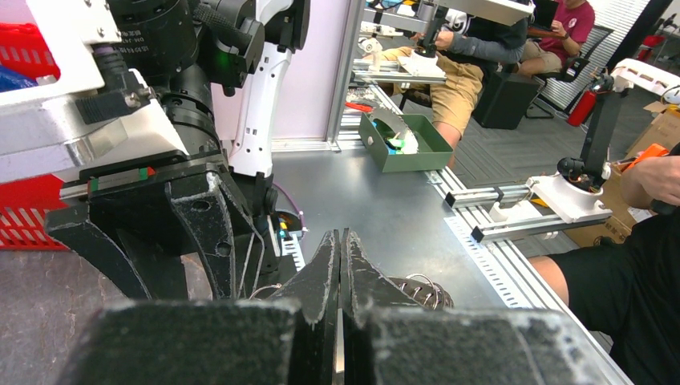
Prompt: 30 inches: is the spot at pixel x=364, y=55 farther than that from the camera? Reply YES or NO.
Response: YES.

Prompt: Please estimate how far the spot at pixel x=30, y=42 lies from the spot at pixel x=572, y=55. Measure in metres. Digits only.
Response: 3.789

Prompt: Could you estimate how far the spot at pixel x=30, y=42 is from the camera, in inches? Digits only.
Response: 22.8

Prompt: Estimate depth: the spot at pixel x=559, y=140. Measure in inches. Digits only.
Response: 126.1

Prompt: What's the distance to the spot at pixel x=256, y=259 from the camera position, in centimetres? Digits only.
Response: 24.2

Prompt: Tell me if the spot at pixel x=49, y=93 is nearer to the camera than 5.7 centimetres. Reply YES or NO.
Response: NO.

